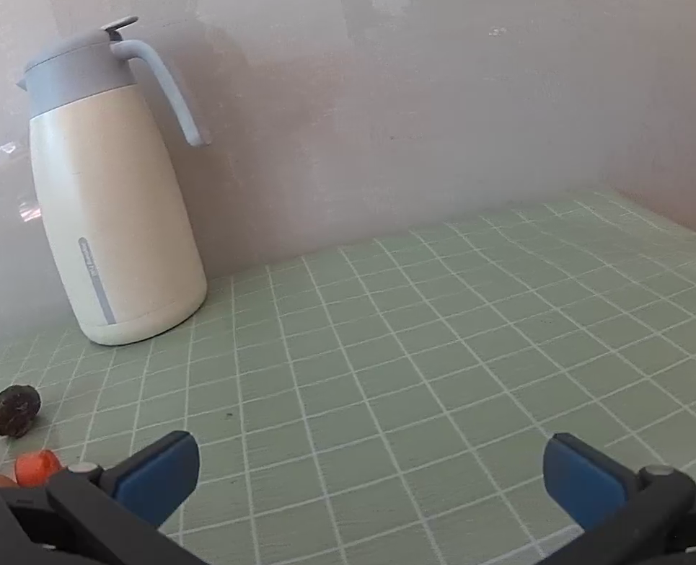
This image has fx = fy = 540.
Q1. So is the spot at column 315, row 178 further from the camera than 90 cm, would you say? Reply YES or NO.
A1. NO.

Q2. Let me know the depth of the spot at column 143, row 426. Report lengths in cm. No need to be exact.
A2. 31 cm.

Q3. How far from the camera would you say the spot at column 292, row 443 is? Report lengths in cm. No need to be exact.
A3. 27 cm.

